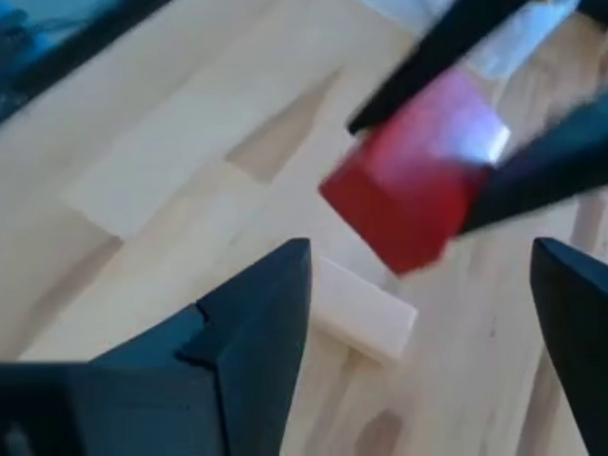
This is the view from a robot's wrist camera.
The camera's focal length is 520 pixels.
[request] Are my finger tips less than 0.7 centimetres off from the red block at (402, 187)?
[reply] No.
